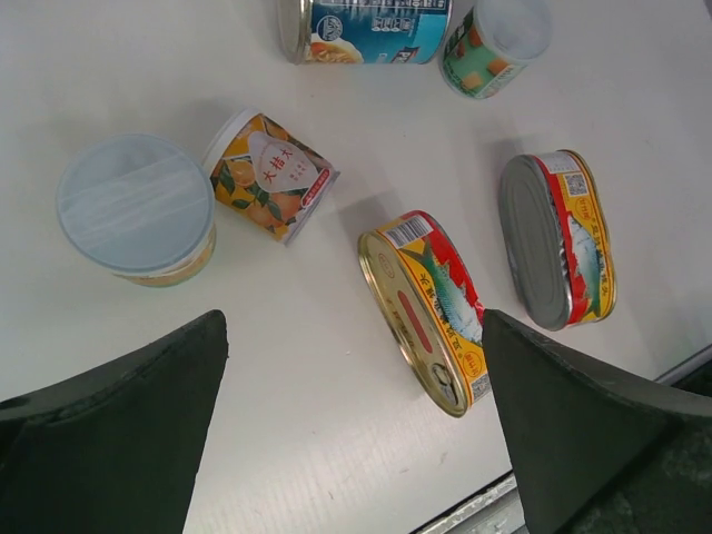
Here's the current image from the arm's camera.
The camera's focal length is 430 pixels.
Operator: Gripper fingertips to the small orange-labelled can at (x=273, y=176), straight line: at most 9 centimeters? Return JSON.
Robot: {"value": false}
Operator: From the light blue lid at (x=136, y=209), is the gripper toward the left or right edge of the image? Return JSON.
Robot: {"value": "right"}
